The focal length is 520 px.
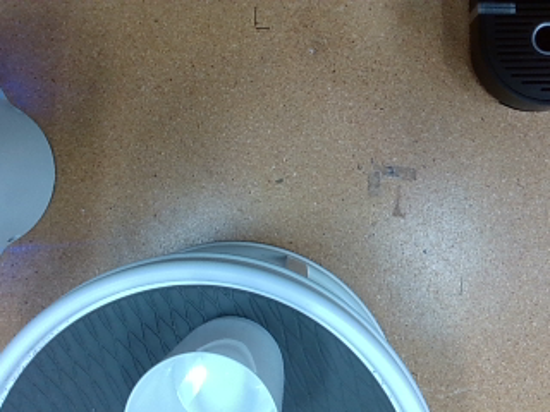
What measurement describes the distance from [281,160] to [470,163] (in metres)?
0.175

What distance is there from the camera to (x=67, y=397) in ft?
1.075

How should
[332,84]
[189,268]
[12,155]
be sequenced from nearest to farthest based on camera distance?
[189,268] → [12,155] → [332,84]

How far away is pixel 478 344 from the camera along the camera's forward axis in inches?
19.10

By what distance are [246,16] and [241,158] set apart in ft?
0.443

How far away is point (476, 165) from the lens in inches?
19.20

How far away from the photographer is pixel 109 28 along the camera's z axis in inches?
19.98

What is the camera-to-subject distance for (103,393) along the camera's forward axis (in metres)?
0.326

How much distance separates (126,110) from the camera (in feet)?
1.657

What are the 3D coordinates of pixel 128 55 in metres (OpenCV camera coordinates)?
(-0.149, -0.143, 0.506)

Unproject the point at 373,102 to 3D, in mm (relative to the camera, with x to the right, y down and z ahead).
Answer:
(84, -97, 493)

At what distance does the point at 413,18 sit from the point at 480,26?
0.062 metres

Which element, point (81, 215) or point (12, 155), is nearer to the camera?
point (12, 155)

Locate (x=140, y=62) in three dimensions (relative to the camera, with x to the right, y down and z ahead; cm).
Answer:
(-13.7, -13.7, 50.5)

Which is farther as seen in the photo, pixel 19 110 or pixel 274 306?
pixel 19 110

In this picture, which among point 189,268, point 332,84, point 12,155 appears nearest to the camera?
point 189,268

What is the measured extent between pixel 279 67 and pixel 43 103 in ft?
0.750

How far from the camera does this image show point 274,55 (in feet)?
1.637

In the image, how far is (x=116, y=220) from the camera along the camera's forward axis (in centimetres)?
50.4

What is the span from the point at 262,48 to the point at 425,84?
0.157 metres

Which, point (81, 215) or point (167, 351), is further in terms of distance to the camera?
point (81, 215)

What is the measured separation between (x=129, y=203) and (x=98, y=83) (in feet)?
0.391

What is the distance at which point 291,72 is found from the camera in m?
0.498
